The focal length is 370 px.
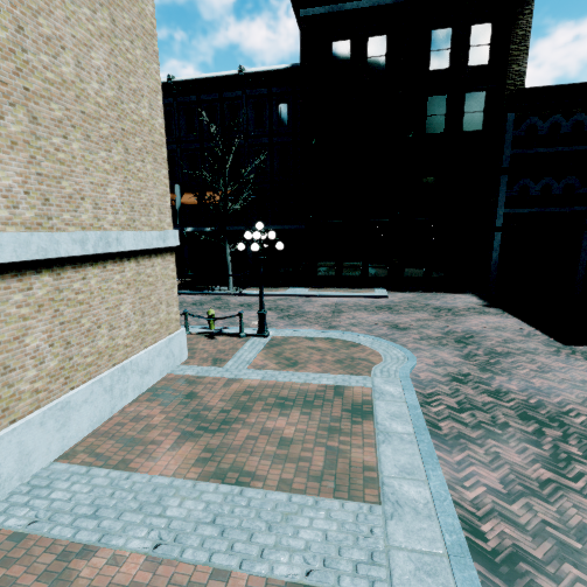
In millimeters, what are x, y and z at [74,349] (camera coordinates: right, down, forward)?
(-3785, 982, 6175)

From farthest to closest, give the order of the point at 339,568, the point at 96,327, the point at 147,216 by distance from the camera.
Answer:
the point at 147,216, the point at 96,327, the point at 339,568

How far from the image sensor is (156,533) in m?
4.14

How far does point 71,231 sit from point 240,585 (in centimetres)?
574

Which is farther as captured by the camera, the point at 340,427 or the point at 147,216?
the point at 147,216

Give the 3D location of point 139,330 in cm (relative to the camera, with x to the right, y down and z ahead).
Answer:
(-346, 86, 813)

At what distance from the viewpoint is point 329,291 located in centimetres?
2155

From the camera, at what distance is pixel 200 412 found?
7.15m

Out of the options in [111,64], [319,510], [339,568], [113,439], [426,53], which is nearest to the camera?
[339,568]

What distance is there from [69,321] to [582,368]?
466 inches

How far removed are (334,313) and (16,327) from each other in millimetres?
12652

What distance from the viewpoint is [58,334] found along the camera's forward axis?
5.85 m

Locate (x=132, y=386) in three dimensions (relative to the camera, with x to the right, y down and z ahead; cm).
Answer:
(-345, 201, 767)

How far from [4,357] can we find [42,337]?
2.23 ft

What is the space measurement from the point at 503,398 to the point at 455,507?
158 inches

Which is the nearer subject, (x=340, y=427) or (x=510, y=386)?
(x=340, y=427)

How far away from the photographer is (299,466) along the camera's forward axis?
549 centimetres

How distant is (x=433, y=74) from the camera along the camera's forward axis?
20.2 meters

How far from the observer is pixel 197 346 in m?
11.4

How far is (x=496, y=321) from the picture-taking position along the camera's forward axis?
14.7 m

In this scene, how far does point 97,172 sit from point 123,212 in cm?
96

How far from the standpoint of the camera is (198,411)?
7199 millimetres

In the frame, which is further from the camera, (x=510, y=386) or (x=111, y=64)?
(x=510, y=386)
